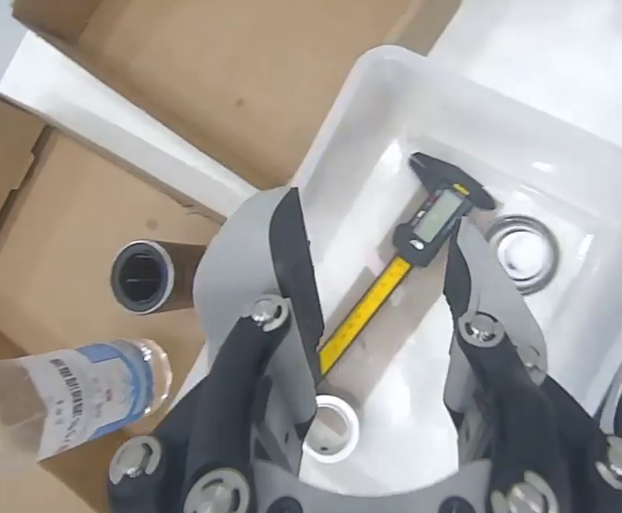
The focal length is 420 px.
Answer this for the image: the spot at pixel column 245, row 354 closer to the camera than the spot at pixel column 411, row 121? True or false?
true
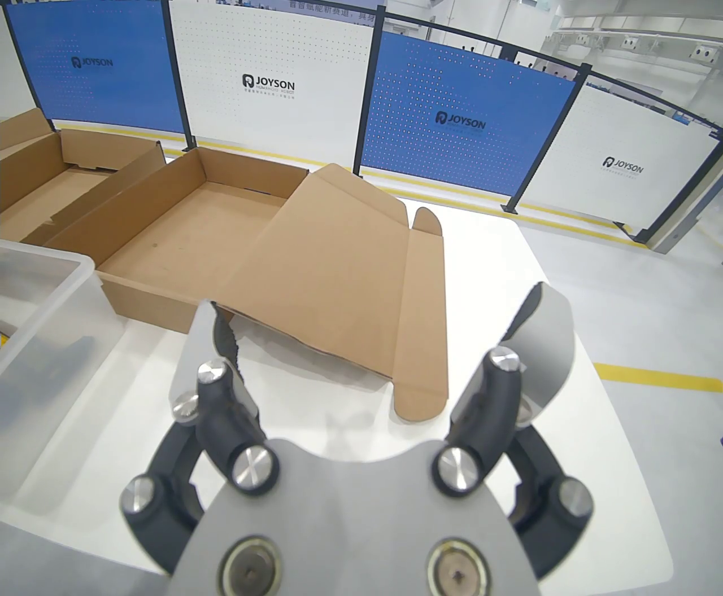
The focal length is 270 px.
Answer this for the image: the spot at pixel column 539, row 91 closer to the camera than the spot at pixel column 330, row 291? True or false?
false
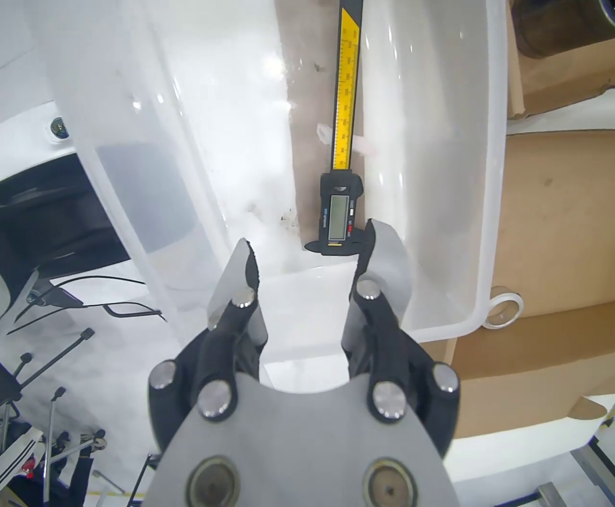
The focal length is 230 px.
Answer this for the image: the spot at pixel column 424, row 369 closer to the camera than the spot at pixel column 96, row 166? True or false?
true
